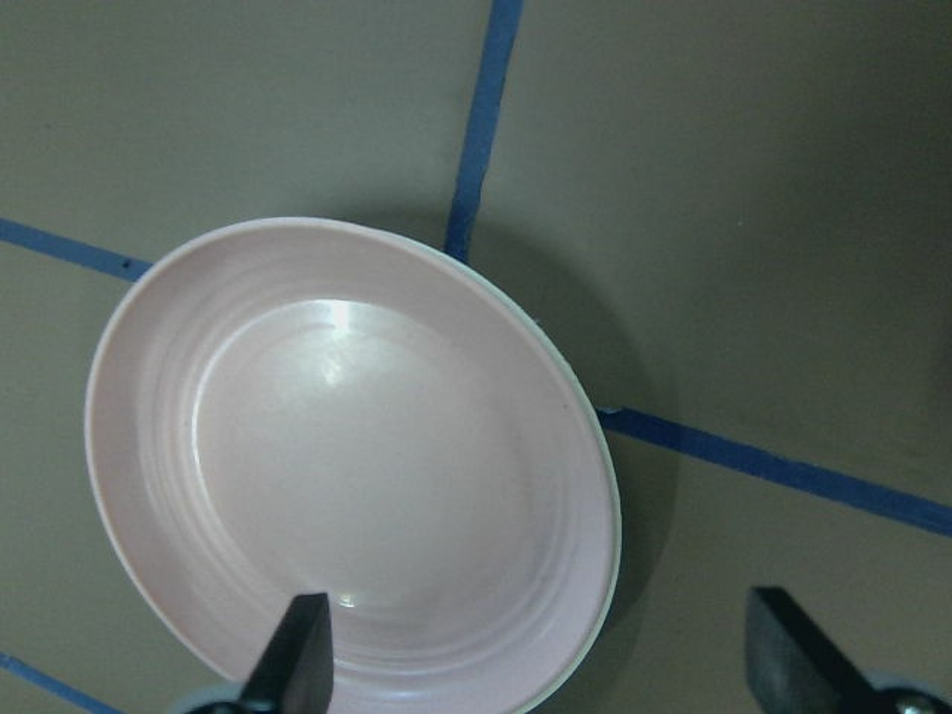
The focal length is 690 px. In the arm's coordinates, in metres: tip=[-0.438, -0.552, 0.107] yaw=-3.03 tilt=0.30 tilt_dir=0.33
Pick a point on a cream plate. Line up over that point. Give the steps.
Cream plate: pixel (325, 409)
Spot straight below the gripper: (583, 491)
Gap right in the picture: about -0.103 m
Gap up in the picture: about 0.020 m
Picture right, in the arm's axes = (cos(yaw), sin(yaw)) = (cos(-3.03), sin(-3.03)) = (-0.994, -0.111)
Picture up, in the arm's axes = (-sin(yaw), cos(yaw)) = (0.111, -0.994)
Move = gap right * picture right + gap up * picture up = -0.103 * (-0.994, -0.111) + 0.020 * (0.111, -0.994) = (0.105, -0.008) m
New position = tip + move = (-0.438, -0.552) + (0.105, -0.008) = (-0.333, -0.560) m
Distance to move = sqrt(0.105^2 + (-0.008)^2) = 0.105 m
Lined up to begin with (within 0.02 m)? 0.105 >= 0.02, so no
